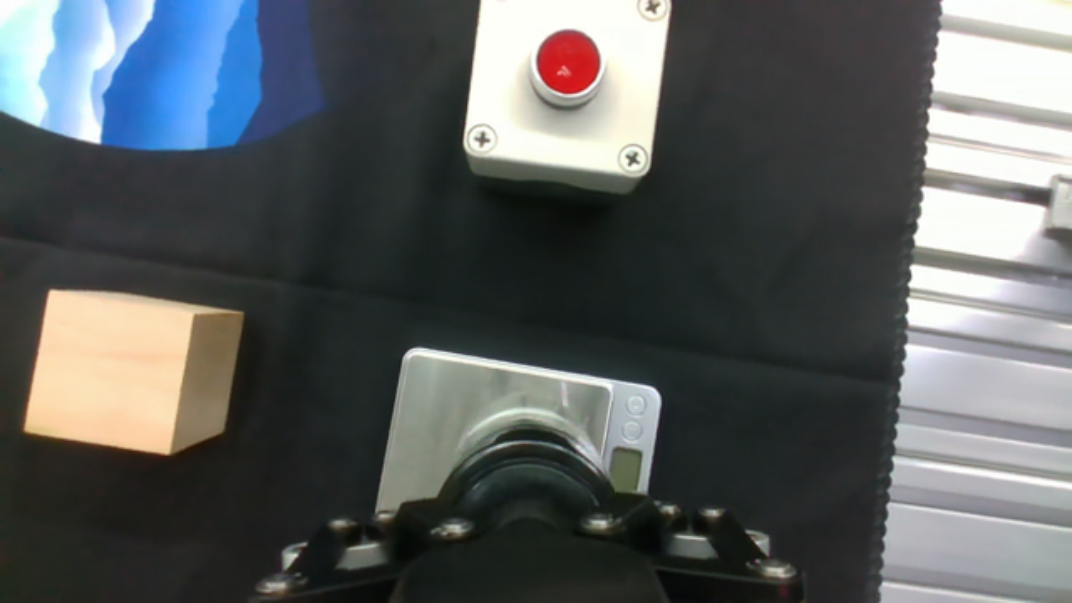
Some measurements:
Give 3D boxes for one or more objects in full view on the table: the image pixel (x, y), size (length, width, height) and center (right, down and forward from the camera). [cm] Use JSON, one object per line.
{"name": "wooden block", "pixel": [121, 371], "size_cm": [6.3, 6.1, 6.0], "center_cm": [-17.3, 2.9, 34.1]}

